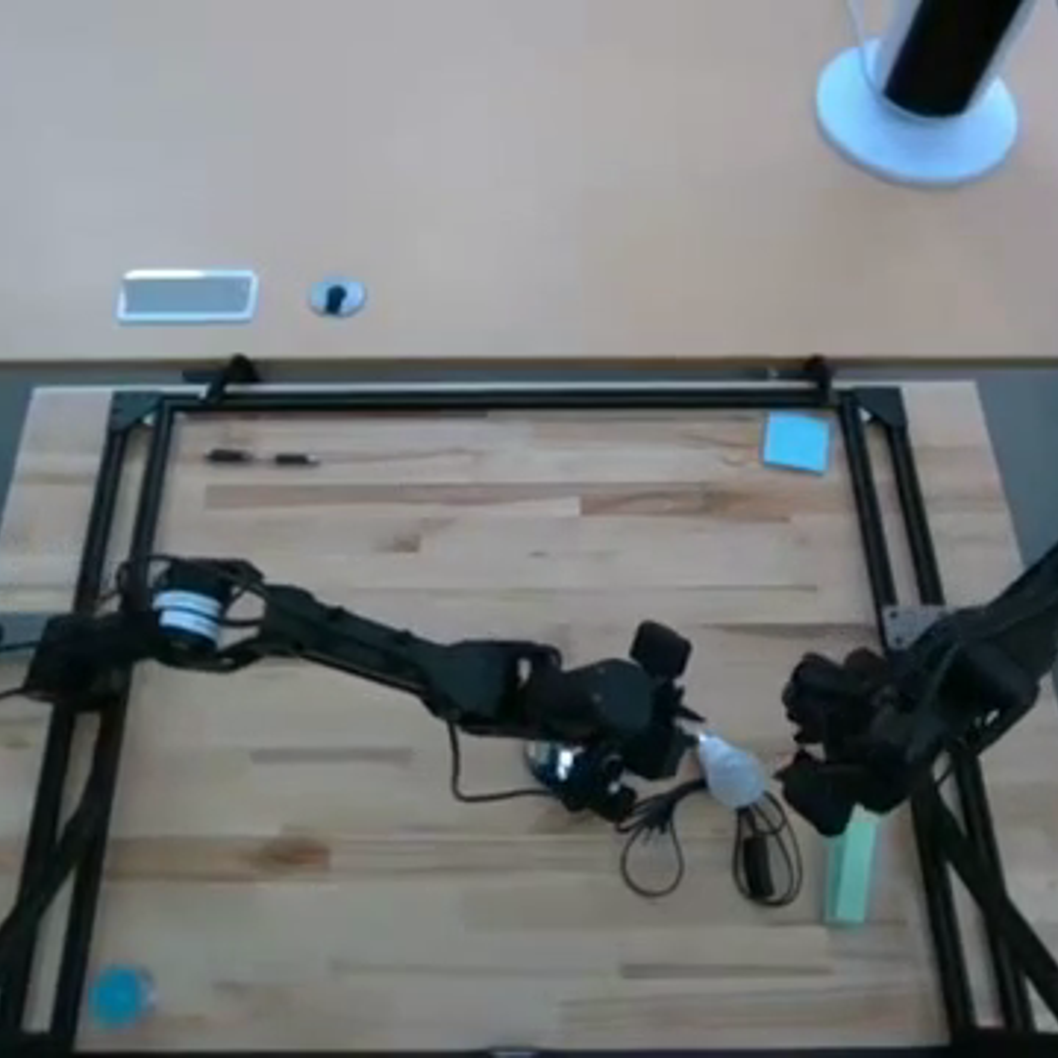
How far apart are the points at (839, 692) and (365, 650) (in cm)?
41.4
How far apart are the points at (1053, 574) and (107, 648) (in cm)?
77.0
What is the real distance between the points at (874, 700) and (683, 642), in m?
0.168
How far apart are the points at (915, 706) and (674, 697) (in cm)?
21.6
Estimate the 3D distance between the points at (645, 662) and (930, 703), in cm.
24.6
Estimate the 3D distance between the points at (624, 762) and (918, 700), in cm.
24.9
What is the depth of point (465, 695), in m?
0.773
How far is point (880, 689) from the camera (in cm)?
81.1
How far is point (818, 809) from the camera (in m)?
0.791
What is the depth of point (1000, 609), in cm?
70.6
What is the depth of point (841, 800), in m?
0.801
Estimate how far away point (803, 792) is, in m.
0.792
